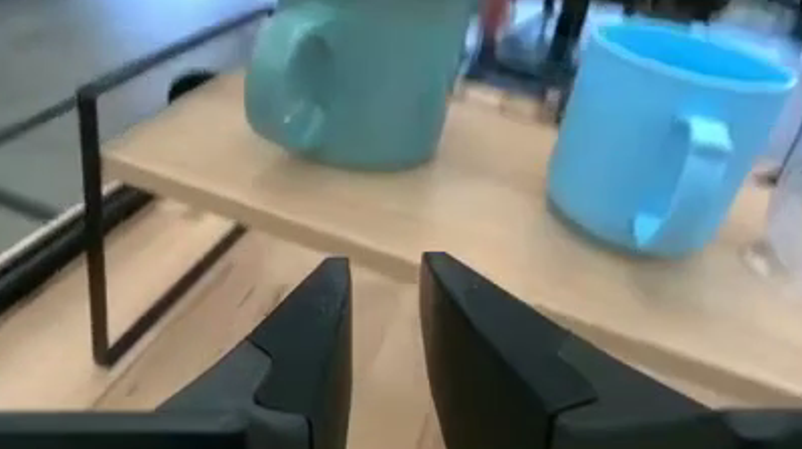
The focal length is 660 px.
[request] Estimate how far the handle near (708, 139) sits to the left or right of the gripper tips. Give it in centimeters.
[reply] 13.3 right
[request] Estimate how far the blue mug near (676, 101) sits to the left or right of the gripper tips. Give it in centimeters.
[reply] 12.8 right
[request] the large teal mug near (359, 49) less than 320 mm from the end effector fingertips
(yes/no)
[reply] Yes.
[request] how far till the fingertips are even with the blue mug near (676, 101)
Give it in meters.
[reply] 0.154
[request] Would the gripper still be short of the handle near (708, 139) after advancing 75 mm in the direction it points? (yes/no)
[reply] Yes.
